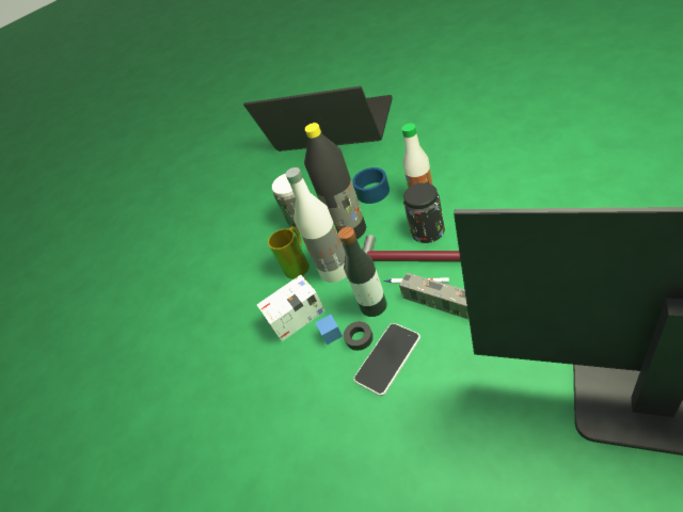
What's the distance from my viewpoint to the bottle at (333, 181)?
[A] 2.042 m [B] 0.290 m [C] 1.066 m [D] 0.556 m
C
What's the distance from my viewpoint to the block at (329, 329)?
[A] 0.679 m [B] 0.995 m [C] 2.136 m [D] 1.458 m
B
What's the distance from my viewpoint to point (167, 174)?
[A] 2.807 m [B] 4.720 m [C] 1.670 m
C
What's the distance from my viewpoint to the mug at (290, 253)?
[A] 1.110 m [B] 0.111 m [C] 0.515 m [D] 0.239 m
A
What's the distance from my viewpoint to point (175, 430)?
[A] 1.961 m [B] 0.978 m
B
What's the distance from my viewpoint to point (632, 245)?
[A] 0.540 m [B] 0.805 m
A
